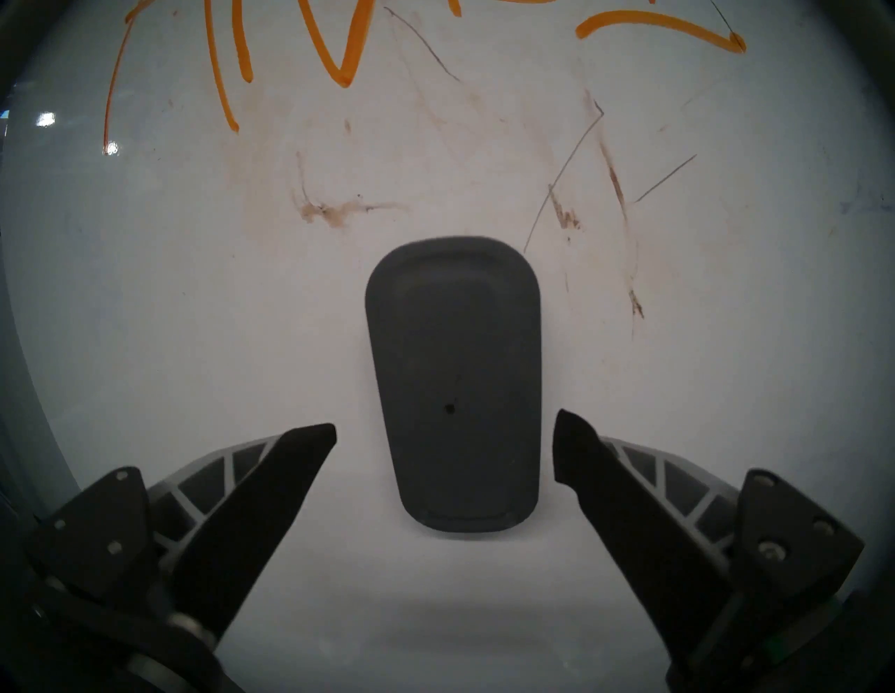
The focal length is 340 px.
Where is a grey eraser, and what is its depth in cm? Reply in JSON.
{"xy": [456, 383], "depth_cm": 12.0}
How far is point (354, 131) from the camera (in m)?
0.12
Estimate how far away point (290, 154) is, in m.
0.12
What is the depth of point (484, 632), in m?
0.21
